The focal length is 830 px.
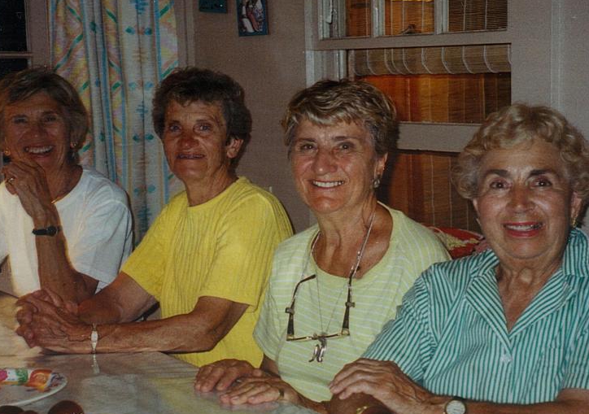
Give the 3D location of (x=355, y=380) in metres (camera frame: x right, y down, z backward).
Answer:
(0.11, 0.31, -1.51)

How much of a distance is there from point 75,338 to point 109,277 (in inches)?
26.0

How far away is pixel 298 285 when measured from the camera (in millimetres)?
1887

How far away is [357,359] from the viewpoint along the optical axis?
1680mm

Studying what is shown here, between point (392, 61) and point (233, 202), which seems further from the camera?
point (392, 61)

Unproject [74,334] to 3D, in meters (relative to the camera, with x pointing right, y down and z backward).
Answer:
(-0.52, 0.30, -1.99)

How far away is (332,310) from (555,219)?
1.73 feet

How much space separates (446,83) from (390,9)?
0.35 meters

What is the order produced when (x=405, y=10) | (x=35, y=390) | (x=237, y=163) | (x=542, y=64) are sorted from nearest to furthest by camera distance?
(x=35, y=390), (x=542, y=64), (x=405, y=10), (x=237, y=163)

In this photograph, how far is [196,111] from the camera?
235 cm

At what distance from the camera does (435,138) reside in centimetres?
266

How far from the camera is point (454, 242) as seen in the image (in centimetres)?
235

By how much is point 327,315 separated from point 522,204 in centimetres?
51

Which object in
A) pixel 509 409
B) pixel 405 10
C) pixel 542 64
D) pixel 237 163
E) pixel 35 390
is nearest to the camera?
pixel 509 409

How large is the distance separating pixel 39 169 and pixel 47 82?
301 millimetres

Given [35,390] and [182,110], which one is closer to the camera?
[35,390]

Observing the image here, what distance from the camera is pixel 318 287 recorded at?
186 centimetres

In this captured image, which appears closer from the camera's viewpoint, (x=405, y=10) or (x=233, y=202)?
(x=233, y=202)

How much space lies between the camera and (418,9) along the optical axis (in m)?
2.68

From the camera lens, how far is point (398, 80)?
2.84 m

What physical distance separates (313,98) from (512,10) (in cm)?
75

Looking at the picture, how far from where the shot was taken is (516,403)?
1443mm

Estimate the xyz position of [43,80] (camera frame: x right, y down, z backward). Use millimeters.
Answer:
(-840, -425, -2799)
